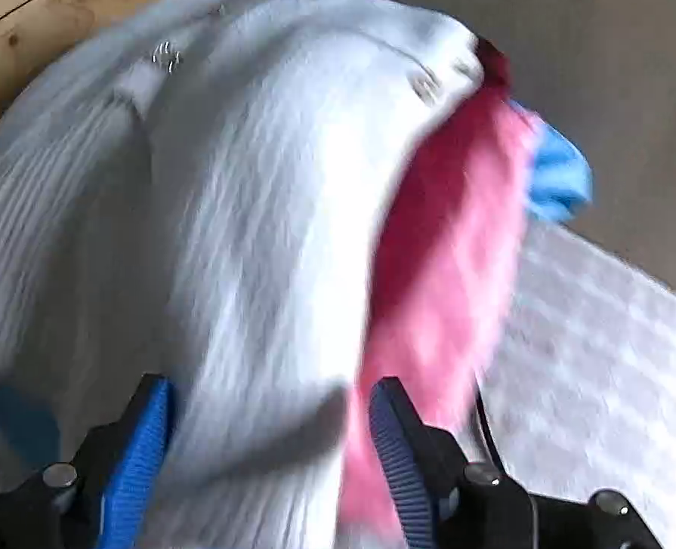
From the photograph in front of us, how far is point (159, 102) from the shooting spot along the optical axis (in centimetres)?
15.3

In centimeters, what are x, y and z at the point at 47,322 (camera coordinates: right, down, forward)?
(-10.6, 1.9, 14.7)

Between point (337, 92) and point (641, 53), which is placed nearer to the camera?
point (337, 92)

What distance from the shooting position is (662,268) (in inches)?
12.81

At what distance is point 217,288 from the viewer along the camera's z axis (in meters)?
0.116

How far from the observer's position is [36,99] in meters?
0.163

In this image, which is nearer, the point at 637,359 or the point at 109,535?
the point at 109,535

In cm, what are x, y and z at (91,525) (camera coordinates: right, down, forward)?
(-3.8, 4.2, 6.0)

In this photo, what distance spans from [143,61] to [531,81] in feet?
0.896

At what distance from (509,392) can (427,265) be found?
0.164 meters

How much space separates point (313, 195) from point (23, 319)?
0.121 metres

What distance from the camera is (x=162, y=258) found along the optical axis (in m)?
0.121

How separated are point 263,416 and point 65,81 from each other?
16.7cm

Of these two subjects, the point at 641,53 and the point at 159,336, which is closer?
the point at 159,336

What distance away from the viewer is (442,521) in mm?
72

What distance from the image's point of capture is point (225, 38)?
0.159 meters

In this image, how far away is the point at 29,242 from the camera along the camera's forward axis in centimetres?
14.6
